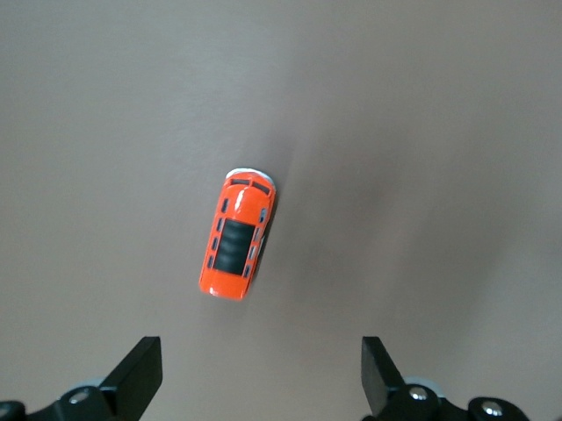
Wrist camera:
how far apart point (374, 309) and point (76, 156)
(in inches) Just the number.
13.8

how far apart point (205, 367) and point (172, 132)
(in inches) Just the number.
10.3

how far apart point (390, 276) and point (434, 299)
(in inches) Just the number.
2.4

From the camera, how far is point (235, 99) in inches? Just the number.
13.0

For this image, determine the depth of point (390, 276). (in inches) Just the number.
14.8

